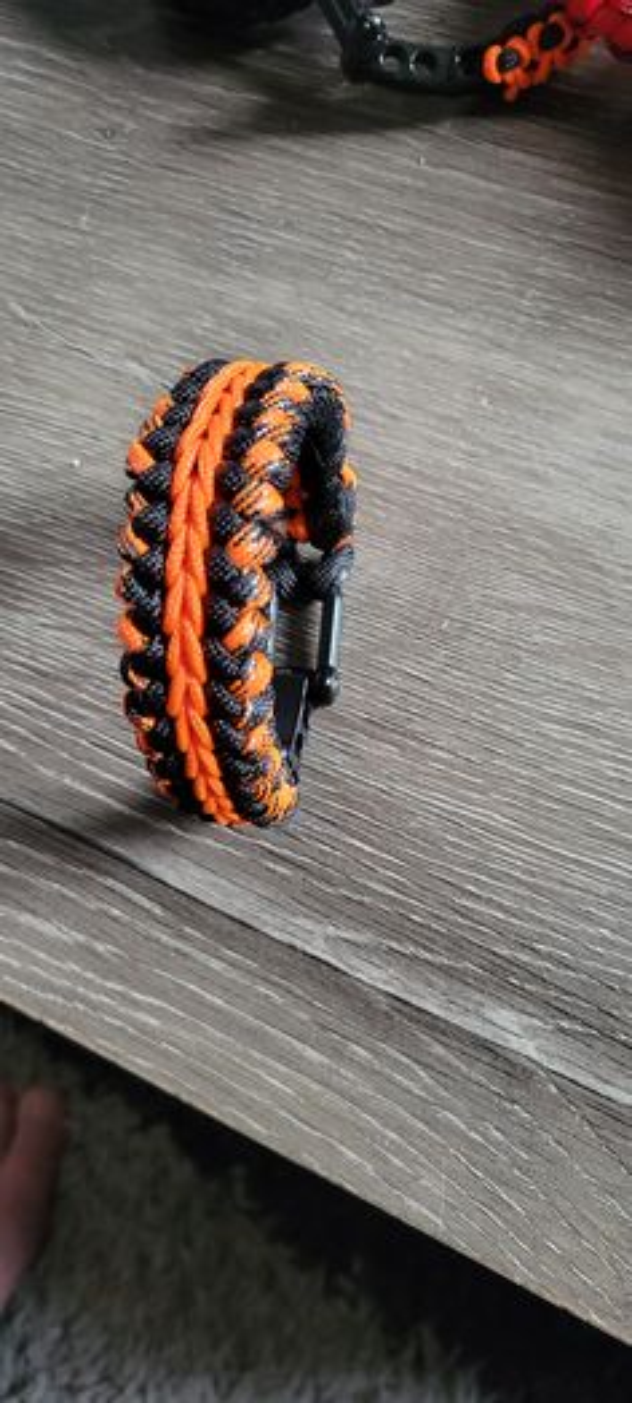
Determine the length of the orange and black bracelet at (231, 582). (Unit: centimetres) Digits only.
7.4
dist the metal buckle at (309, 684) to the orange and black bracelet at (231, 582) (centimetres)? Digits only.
7.1
